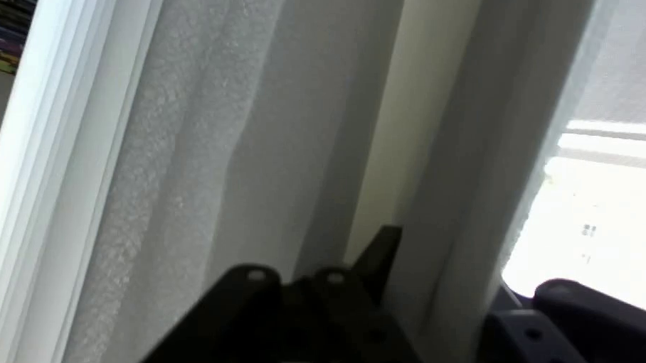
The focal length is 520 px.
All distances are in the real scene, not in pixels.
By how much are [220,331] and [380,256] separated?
0.163ft

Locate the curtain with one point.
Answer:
[286, 117]

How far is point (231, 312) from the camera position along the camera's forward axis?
107mm

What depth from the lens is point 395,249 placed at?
0.455ft

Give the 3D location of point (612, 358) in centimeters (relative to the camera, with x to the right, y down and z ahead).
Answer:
(5.8, 3.6, 10.7)

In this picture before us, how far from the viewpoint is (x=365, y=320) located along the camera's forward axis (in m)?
0.102

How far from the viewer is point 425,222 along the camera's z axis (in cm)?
13.5

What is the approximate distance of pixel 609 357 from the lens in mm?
107

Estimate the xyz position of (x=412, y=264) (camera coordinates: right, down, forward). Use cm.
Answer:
(2.3, 2.1, 13.2)

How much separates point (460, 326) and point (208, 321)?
0.187ft

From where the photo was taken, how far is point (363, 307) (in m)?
0.109

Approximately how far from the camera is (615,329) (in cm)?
10.9

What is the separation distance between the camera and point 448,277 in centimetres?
12.6
